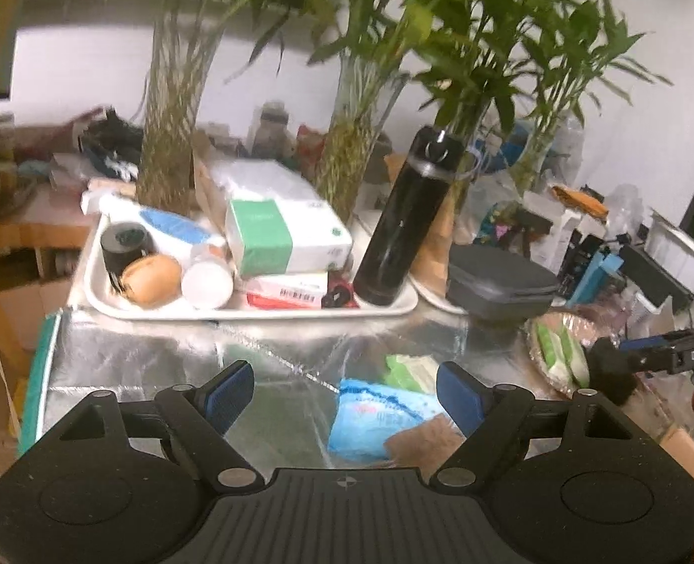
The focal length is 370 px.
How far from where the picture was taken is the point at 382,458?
0.294 meters

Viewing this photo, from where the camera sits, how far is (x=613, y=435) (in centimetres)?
6.9

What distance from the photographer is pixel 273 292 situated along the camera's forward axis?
419 millimetres

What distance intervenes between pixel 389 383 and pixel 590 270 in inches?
21.53

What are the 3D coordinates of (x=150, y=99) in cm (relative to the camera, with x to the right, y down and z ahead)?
(-24.3, -22.6, 37.1)

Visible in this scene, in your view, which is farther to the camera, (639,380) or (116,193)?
(639,380)

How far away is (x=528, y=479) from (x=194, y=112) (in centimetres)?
50.6

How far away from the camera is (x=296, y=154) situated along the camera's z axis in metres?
0.816

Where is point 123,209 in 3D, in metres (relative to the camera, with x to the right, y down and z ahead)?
(-0.286, -0.093, 0.407)

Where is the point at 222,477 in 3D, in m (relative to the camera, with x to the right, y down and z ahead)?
(-0.023, 0.036, 0.059)

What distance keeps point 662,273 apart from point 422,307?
0.587 meters

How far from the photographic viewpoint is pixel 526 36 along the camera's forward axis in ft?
1.716

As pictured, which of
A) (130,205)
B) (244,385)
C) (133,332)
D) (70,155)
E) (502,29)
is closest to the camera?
(244,385)

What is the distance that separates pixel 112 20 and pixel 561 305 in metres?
1.245

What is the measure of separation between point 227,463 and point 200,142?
0.512 meters

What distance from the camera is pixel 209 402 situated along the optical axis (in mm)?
99

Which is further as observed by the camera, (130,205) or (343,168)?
(343,168)

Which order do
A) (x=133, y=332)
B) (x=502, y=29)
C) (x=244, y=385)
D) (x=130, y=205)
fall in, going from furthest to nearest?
(x=502, y=29) → (x=130, y=205) → (x=133, y=332) → (x=244, y=385)

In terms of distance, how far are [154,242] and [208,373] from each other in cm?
17.7

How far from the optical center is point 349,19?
426mm

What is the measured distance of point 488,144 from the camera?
1096mm

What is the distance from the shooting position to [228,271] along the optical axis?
356 mm

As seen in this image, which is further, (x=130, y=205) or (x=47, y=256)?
(x=47, y=256)
